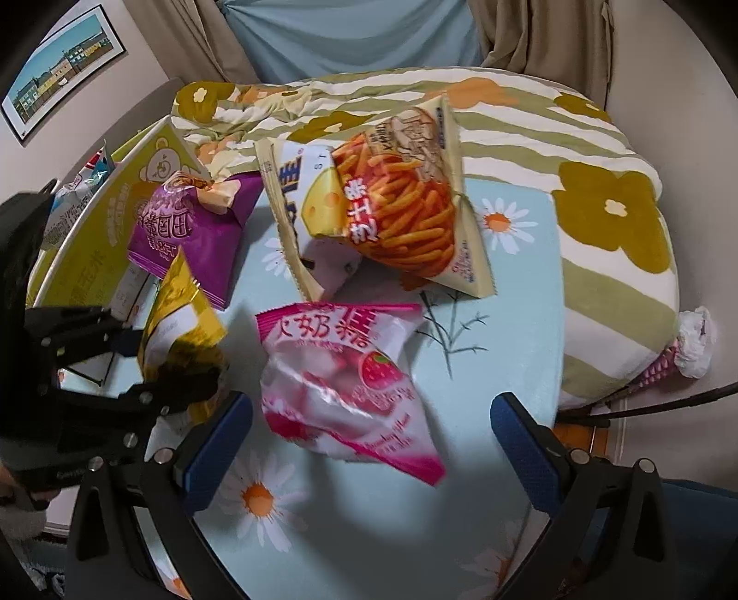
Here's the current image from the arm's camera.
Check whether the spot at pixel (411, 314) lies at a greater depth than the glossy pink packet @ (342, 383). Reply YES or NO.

YES

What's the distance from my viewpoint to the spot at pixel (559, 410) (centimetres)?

roughly 43.7 cm

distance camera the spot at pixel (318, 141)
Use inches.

roughly 22.2 in

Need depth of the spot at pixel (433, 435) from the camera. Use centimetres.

roughly 13.1 cm

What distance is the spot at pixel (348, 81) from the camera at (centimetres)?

roughly 76.8 cm

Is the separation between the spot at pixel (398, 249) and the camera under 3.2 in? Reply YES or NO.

NO

